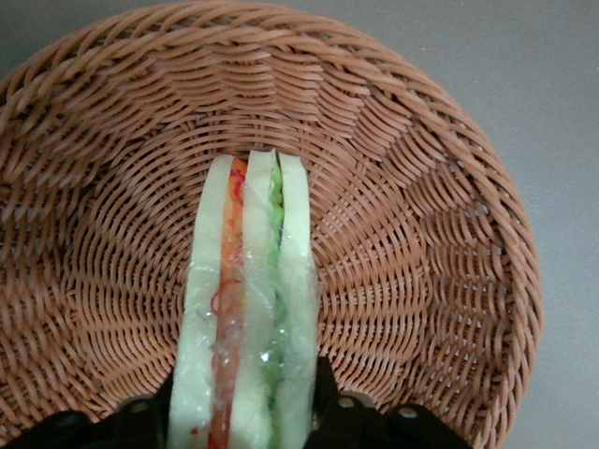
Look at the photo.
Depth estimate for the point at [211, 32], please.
~0.151 metres
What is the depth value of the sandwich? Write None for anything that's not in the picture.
~0.138 metres
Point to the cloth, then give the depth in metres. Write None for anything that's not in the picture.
None
